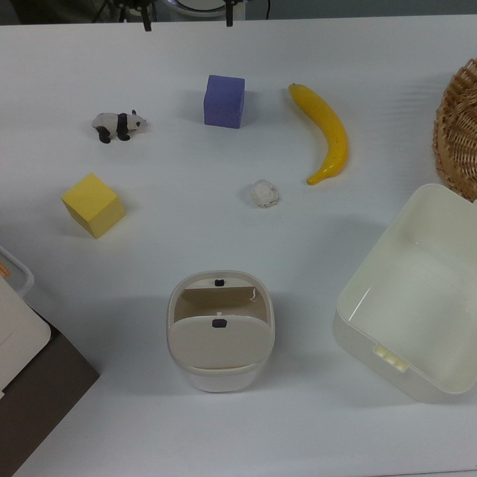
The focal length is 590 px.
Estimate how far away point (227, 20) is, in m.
0.668
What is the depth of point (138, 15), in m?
0.652
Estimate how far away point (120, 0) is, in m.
0.620
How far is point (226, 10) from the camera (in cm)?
65.3
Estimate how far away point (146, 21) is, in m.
0.656
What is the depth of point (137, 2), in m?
0.624
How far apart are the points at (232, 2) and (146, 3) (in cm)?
9.2
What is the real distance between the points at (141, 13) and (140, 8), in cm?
0.8
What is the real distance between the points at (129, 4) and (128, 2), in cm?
0.3
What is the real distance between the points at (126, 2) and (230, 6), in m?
0.111
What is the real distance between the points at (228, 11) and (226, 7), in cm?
0.7
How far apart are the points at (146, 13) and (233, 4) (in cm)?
9.6
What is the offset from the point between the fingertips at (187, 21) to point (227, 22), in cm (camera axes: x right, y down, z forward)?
4.6, 0.4, -0.8
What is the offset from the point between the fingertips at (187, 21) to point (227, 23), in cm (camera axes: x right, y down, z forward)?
4.6, 0.5, -0.8
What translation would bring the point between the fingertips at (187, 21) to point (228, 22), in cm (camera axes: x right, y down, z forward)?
4.7, 0.4, -0.8
